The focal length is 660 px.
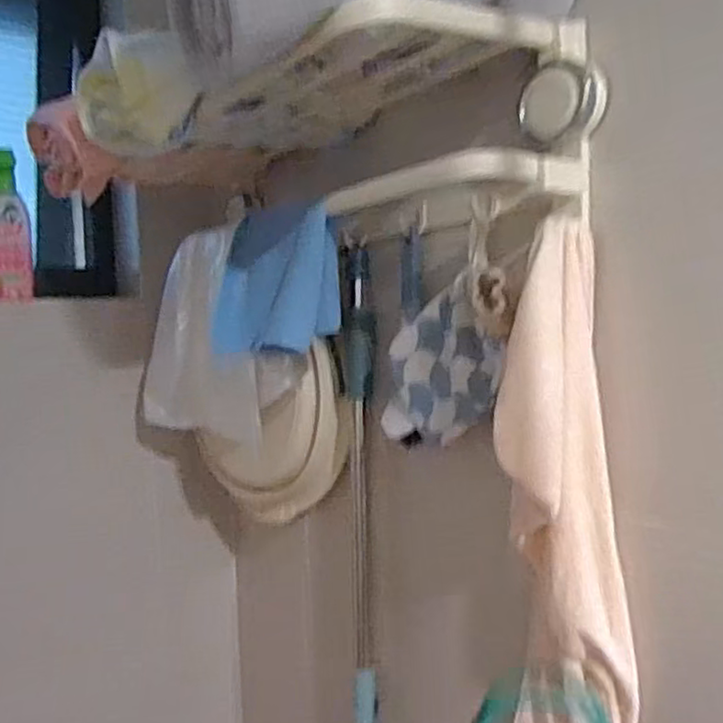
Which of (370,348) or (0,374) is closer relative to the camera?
(370,348)

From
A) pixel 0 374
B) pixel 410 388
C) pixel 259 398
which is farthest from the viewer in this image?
pixel 0 374

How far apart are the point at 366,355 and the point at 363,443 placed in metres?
0.11

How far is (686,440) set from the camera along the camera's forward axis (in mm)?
615

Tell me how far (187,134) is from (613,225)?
1.359ft

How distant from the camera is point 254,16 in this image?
1.517ft

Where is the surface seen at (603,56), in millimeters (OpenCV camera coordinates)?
(201, -260, 602)

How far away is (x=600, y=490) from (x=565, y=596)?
0.319 ft

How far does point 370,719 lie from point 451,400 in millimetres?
457

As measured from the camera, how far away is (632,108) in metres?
0.59

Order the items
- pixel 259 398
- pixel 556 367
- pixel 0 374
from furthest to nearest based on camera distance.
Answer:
1. pixel 0 374
2. pixel 259 398
3. pixel 556 367

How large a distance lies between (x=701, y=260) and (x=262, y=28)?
0.40 meters

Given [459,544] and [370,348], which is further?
[370,348]

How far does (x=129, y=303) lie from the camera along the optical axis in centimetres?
120.5

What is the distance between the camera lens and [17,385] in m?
0.96

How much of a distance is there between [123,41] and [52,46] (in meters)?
0.66

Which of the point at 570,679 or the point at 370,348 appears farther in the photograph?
the point at 370,348

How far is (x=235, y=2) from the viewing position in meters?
0.45

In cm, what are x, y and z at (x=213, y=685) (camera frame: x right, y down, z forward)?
(-28.8, 61.9, 122.5)

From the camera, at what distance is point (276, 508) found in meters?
0.95

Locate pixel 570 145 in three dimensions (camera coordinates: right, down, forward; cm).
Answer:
(17.6, -18.7, 60.8)

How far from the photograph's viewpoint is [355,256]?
2.663 feet

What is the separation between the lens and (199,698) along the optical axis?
123.2cm
